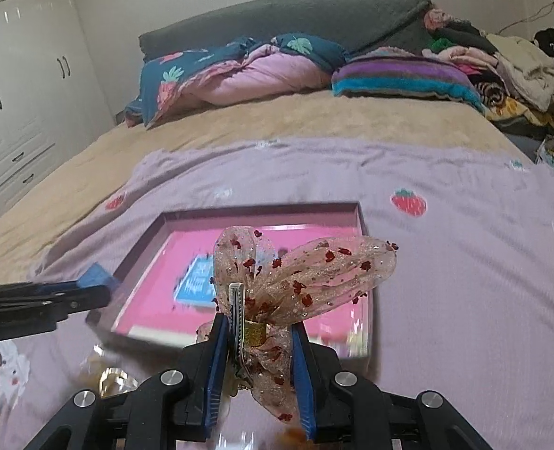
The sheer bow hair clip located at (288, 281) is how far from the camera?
Approximately 12.9 cm.
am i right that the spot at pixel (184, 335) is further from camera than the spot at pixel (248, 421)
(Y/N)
Y.
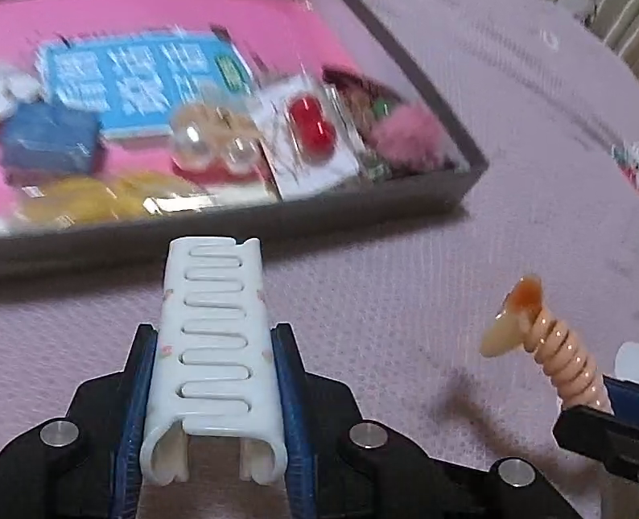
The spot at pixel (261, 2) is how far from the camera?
Approximately 34.4 cm.
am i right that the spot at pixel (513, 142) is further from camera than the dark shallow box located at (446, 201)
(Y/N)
Y.
